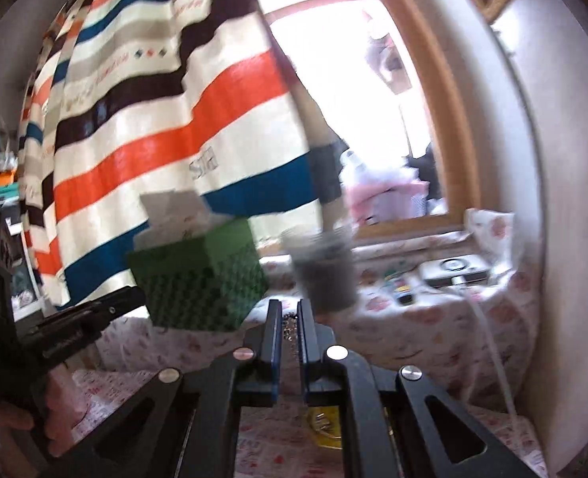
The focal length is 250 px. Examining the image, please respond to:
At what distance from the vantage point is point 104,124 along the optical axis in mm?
303

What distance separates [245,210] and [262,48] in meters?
0.239

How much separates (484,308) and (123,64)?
67.2cm

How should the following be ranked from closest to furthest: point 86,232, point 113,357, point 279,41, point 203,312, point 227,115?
point 279,41, point 227,115, point 203,312, point 86,232, point 113,357

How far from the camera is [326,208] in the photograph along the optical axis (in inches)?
10.76

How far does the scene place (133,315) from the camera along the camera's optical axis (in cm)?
40.6

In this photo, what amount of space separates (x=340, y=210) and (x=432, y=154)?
242 mm

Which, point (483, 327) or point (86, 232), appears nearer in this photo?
point (483, 327)

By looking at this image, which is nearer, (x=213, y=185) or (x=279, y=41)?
(x=279, y=41)

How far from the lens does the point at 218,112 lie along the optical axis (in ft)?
0.909

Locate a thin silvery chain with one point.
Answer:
[289,335]

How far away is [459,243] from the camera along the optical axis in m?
0.312

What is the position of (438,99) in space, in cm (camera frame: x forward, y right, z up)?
(30.7, 24.5, 23.7)

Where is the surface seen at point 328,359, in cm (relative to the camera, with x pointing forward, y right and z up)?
(7.3, 1.2, -4.0)

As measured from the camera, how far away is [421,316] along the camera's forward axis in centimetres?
23.8

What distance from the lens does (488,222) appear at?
256mm

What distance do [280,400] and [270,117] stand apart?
0.390 m

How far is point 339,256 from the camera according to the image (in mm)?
279
